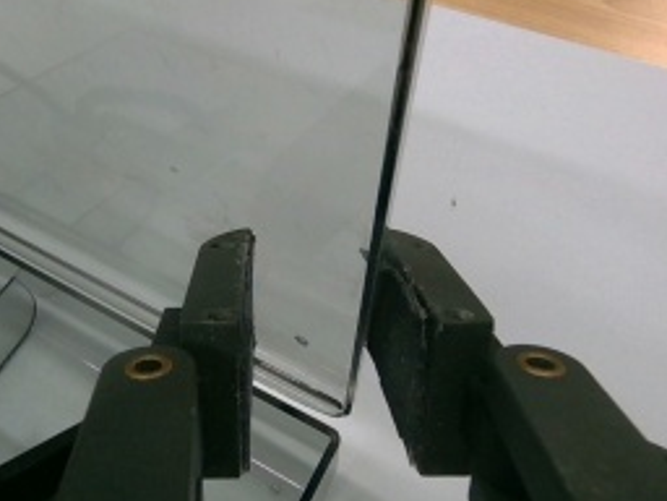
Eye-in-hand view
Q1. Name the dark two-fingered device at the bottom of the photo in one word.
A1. Gripper

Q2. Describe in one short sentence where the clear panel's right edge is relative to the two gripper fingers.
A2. The clear panel's right edge is between the two gripper fingers, next to the right one.

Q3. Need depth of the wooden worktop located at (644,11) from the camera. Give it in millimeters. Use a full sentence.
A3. The depth at the wooden worktop located at (644,11) is 306 mm.

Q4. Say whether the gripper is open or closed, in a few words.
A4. It is open.

